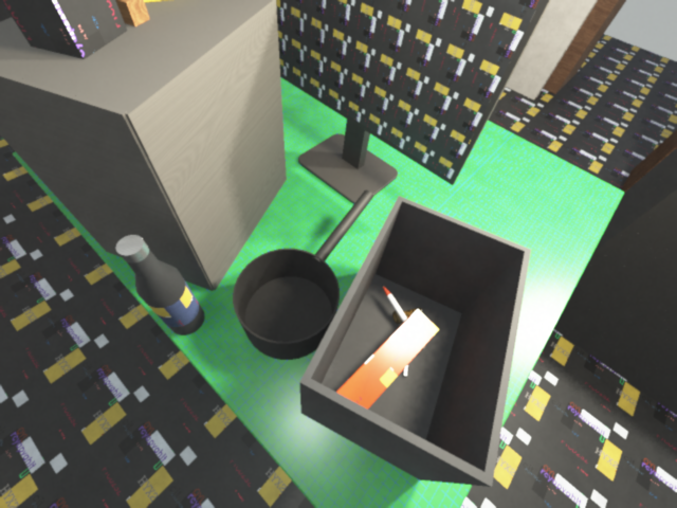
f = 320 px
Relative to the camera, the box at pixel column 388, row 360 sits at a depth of 50.6 cm.
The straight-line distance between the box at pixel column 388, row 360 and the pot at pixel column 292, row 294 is 22.0 cm.
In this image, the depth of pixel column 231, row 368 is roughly 54.1 cm.
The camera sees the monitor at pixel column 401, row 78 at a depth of 58.0 cm.
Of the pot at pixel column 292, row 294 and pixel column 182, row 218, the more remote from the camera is the pot at pixel column 292, row 294.
